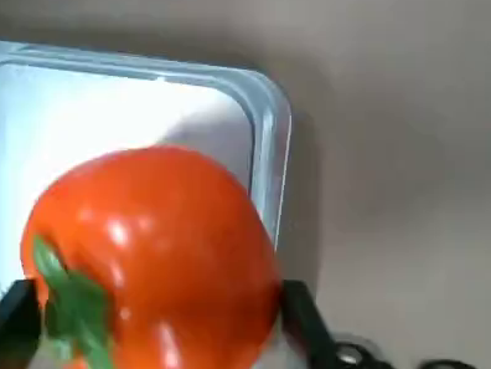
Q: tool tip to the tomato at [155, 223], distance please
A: Roughly 4.1 centimeters.
